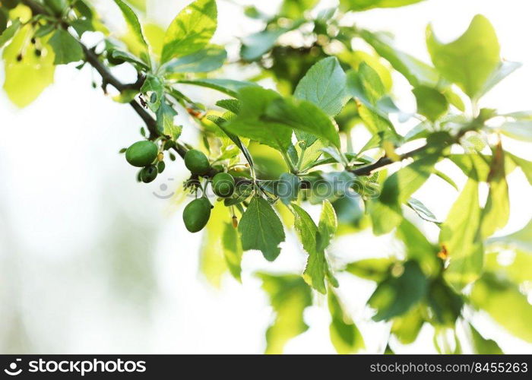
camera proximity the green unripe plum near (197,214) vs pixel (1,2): The green unripe plum near (197,214).
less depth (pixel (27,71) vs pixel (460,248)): Pixel (460,248).
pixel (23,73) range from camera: 59.0 cm.
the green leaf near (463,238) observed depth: 42.8 cm.
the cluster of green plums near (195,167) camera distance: 46.4 cm.
